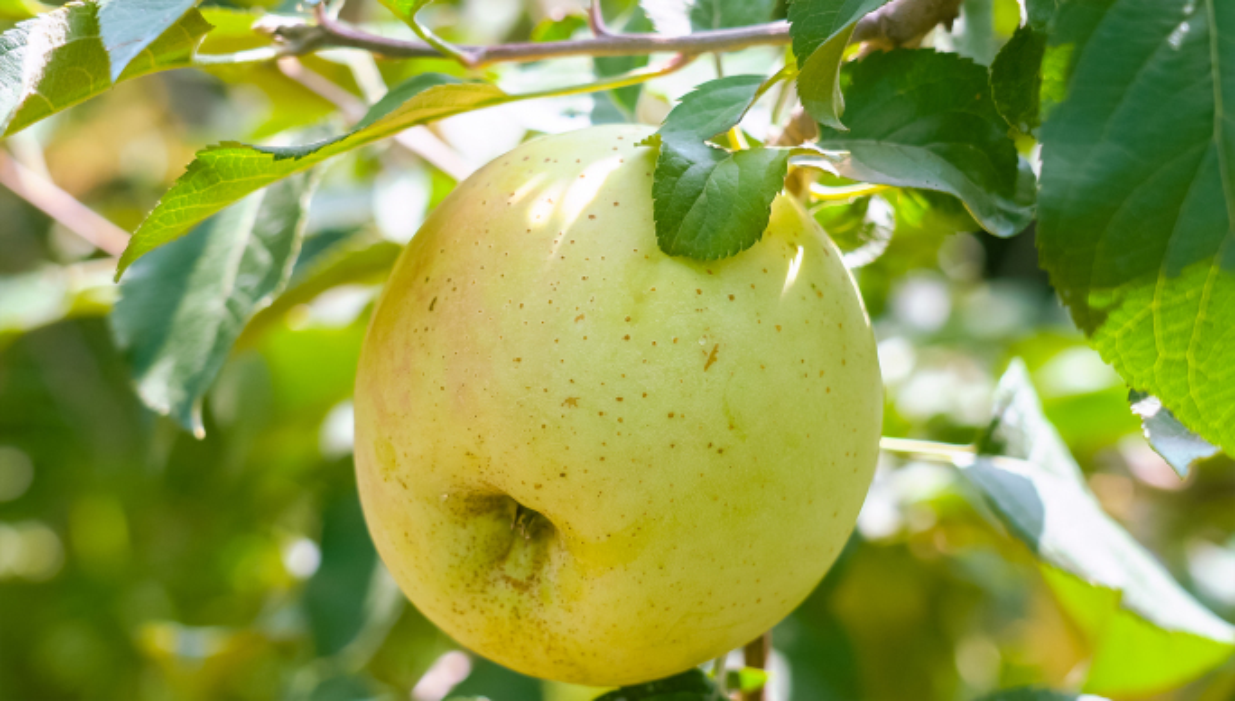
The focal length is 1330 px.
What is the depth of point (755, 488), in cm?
18.0
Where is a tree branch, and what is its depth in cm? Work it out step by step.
Pixel: (537, 47)
Opposite edges: (273, 29), (786, 40)
Size in the image = sqrt((786 - 273)^2 + (40 - 29)^2) = 513 px
Physical size: about 8.5 cm
Distance = focal length * physical size / size in the image = 1330 * 8.5 / 513 = 22.0 cm
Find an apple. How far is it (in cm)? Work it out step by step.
Pixel: (611, 418)
Opposite edges: (416, 239), (795, 602)
Size in the image = sqrt((795 - 416)^2 + (602 - 239)^2) = 525 px
Physical size: about 7.3 cm
Distance = focal length * physical size / size in the image = 1330 * 7.3 / 525 = 18.5 cm
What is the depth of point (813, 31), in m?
0.174
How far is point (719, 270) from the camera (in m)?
0.182
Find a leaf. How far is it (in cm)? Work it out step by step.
Pixel: (278, 163)
Opposite edges: (120, 261), (488, 84)
Size in the image = sqrt((488 - 120)^2 + (261 - 84)^2) = 408 px
Physical size: about 6.0 cm
Distance = focal length * physical size / size in the image = 1330 * 6.0 / 408 = 19.6 cm
